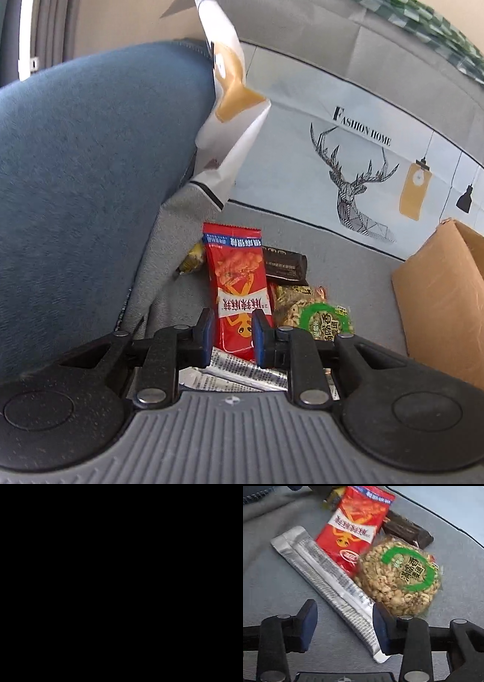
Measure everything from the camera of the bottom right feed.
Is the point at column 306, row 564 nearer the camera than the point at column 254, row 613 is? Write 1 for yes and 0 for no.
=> 0
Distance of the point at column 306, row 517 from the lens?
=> 28.3 cm
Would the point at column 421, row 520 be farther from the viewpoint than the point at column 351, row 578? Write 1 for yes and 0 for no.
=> 1
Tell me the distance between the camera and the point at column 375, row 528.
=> 27.7 cm
